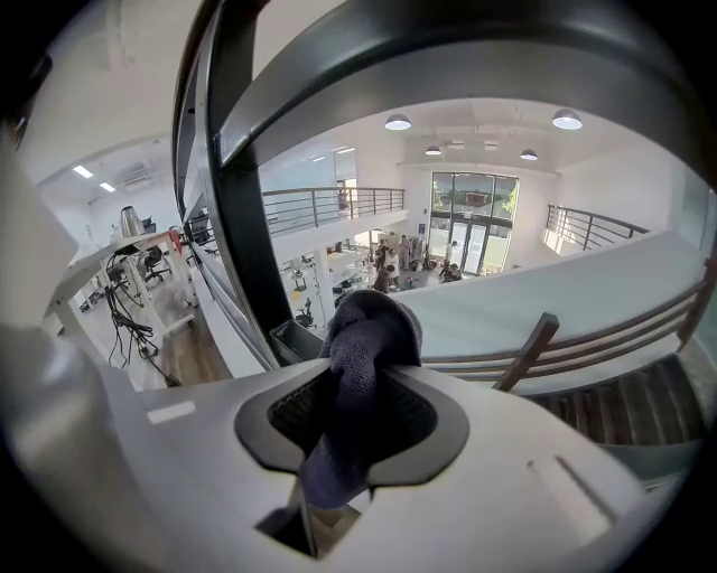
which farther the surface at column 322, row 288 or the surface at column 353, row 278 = The surface at column 353, row 278
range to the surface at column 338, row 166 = 383 cm
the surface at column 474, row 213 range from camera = 451 cm
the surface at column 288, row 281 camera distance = 582 cm
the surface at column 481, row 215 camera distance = 441 cm
